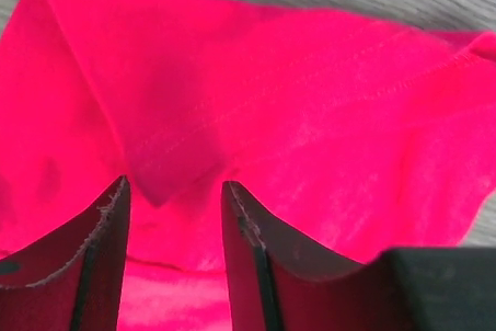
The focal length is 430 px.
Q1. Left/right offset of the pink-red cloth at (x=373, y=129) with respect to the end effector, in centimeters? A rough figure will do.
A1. right 7 cm

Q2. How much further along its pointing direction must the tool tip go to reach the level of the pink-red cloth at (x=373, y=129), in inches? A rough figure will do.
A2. about 1 in

